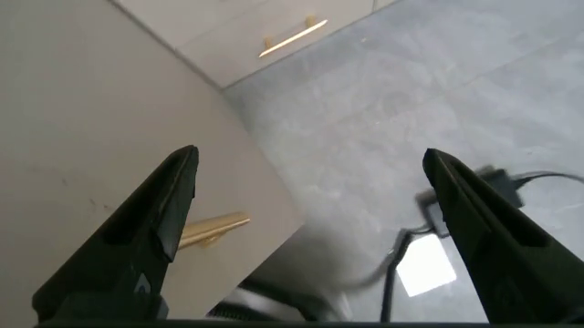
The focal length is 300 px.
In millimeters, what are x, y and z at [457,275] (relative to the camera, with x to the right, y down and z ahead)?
(399, 267, 703)

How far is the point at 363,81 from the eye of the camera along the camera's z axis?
779 millimetres

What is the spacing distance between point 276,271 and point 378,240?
0.897 ft

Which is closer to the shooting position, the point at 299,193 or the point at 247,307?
the point at 247,307

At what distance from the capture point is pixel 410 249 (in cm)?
72.8

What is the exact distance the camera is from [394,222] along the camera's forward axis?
0.74 meters

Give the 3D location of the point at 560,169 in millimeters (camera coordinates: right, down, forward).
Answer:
(627, 14, 682)

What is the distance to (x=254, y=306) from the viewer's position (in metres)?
0.56

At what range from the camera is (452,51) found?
0.75 meters

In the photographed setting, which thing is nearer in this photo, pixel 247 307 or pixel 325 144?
pixel 247 307

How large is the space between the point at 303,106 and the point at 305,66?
0.361ft

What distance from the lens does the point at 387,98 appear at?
768 mm

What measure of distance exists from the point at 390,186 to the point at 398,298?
27.4cm

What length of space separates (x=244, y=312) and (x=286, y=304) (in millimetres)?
86

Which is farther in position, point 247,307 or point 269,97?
point 269,97

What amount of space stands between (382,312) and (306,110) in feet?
1.79

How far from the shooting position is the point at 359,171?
766 millimetres

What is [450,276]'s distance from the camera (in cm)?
70.6

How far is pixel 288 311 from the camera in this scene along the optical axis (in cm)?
58.4

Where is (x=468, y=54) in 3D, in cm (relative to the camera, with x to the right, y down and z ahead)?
(45.0, -27.7, 74.3)

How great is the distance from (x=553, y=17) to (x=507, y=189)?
17.74 inches
